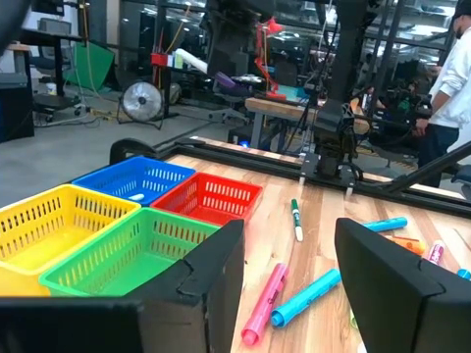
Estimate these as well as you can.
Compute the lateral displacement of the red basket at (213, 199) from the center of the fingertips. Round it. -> Measured sideways from the fingers, the position of the red basket at (213, 199) is 0.09 metres left.
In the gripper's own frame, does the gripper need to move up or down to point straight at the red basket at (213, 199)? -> In the tool frame, pointing straight at the red basket at (213, 199) requires the gripper to move down.
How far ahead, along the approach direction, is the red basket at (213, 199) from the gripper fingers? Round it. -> Along the tool axis, the red basket at (213, 199) sits beyond the tool tip by 0.38 metres.
